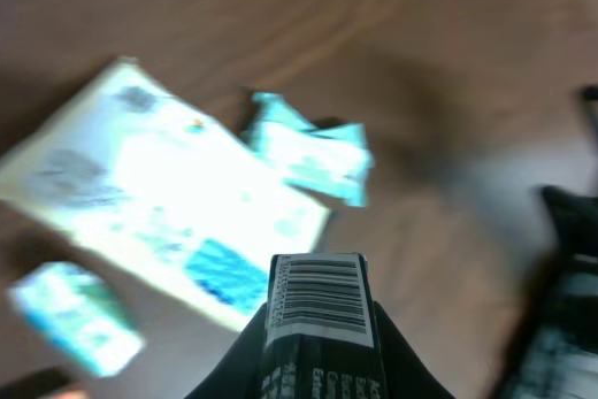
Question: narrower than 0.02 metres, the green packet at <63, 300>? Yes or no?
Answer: No

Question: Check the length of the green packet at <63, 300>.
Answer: Estimated 0.075 metres.

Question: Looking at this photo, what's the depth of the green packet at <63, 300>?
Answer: I'd say 0.213 metres.

